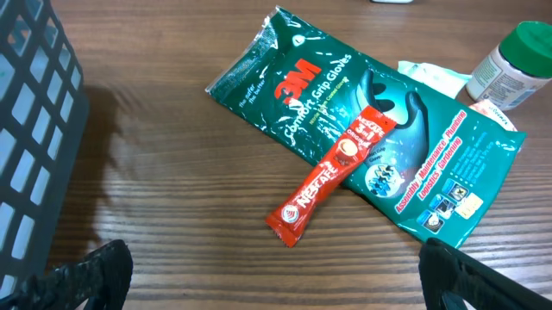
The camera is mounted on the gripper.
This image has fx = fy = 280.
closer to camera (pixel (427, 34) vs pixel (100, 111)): pixel (100, 111)
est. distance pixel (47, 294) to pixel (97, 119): 278 millimetres
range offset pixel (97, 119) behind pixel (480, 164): 40 millimetres
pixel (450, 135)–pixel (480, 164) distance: 36 millimetres
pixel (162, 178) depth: 266 millimetres
